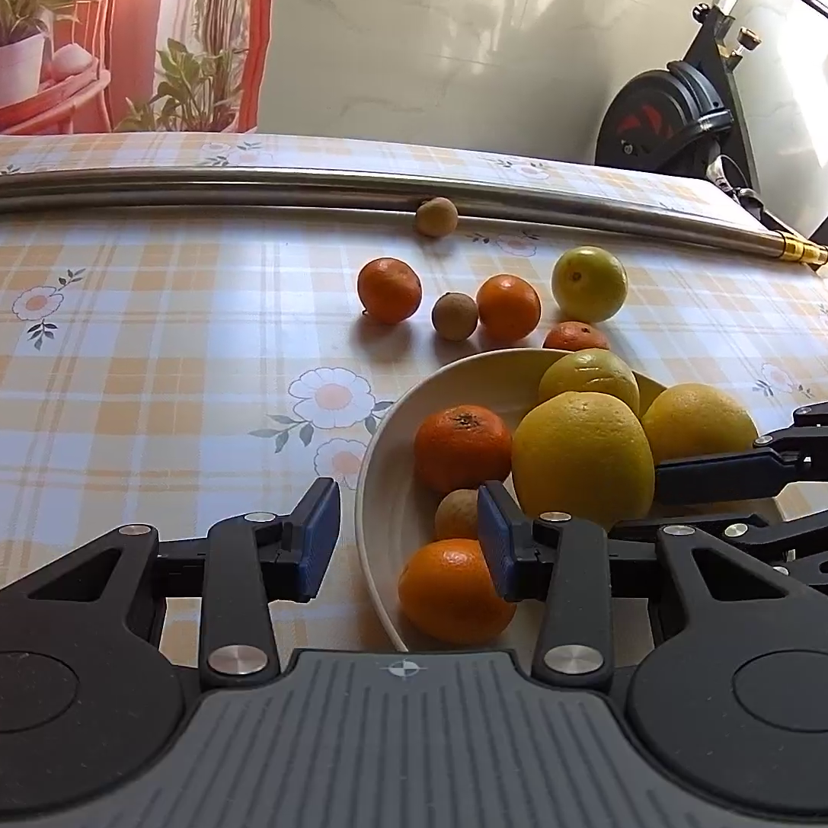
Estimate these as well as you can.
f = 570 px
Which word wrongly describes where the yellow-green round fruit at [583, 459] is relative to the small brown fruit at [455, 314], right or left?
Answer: left
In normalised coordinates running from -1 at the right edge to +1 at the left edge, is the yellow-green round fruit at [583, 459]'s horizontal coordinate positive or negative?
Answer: negative
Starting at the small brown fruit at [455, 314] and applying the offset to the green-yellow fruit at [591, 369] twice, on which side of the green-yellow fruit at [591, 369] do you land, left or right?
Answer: right
